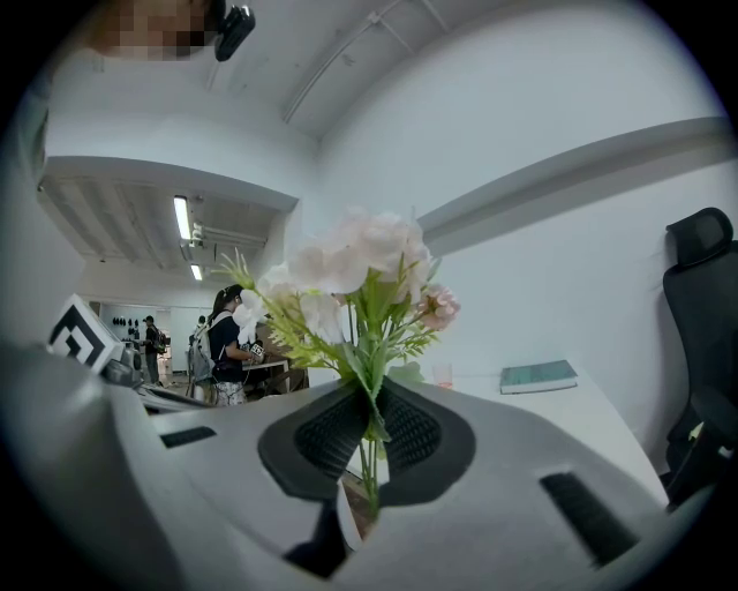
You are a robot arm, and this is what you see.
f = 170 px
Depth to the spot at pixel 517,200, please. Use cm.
55.6cm
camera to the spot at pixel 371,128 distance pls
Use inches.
39.3in
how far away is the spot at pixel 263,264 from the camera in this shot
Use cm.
313.4cm
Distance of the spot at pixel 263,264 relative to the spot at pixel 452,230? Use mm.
3463mm
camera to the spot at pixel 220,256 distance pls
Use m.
3.651m
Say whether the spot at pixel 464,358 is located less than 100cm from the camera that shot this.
Yes
